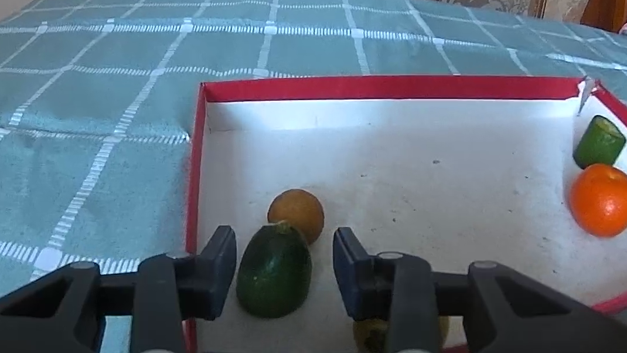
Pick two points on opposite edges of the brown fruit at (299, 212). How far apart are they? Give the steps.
Actual span ≈ 2.5 cm
Opposite edges: (274, 199), (323, 226)
Span in the image = √((323 - 274)² + (226 - 199)²) = 56 px
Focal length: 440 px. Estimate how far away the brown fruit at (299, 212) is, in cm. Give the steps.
Distance = focal length × actual span / span in the image = 440 × 2.5 / 56 = 19.6 cm
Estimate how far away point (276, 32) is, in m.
0.447
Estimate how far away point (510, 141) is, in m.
0.280
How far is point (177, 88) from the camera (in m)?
0.336
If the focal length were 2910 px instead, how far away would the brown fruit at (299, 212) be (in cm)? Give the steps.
Distance = focal length × actual span / span in the image = 2910 × 2.5 / 56 = 129.9 cm
